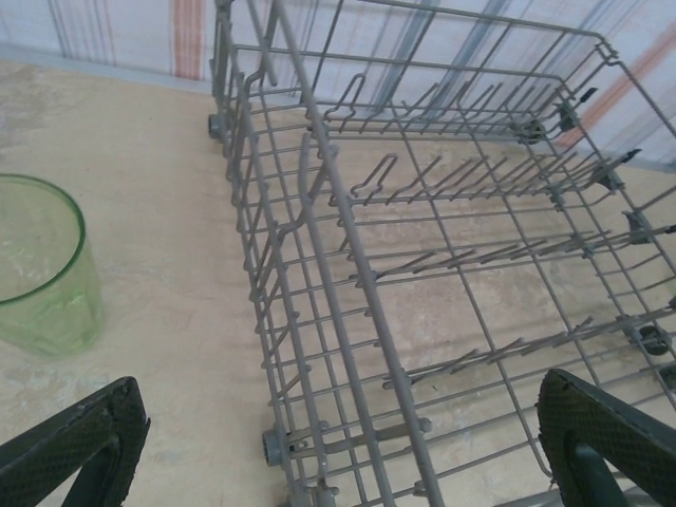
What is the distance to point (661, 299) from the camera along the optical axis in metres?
0.56

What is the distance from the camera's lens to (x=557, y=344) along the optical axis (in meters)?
0.43

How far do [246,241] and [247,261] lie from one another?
0.02m

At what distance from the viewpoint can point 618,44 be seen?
55.1cm

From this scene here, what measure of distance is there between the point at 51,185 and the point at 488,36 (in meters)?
0.52

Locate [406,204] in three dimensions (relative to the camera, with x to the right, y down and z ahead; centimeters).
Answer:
(8.9, -5.7, 50.7)

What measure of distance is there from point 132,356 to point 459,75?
529mm

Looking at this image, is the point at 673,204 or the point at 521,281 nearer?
the point at 521,281

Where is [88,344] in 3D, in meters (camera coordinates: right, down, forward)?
(-0.198, 0.076, 0.329)

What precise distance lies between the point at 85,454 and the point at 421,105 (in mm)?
611

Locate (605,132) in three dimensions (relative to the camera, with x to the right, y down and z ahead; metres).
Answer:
(0.465, -0.202, 0.696)

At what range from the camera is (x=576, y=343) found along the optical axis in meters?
0.45

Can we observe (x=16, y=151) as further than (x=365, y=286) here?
Yes

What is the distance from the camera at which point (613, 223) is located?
616mm

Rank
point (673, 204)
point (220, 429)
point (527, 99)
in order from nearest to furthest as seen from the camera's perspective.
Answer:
point (220, 429)
point (527, 99)
point (673, 204)

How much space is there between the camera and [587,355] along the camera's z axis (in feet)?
1.56

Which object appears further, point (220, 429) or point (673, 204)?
point (673, 204)

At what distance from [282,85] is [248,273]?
28.7 cm

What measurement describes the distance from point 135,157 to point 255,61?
0.20m

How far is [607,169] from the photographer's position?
0.53m

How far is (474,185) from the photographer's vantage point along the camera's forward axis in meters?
0.51

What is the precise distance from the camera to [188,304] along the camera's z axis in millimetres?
372

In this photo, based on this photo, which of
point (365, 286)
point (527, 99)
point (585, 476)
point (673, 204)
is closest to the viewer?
point (585, 476)
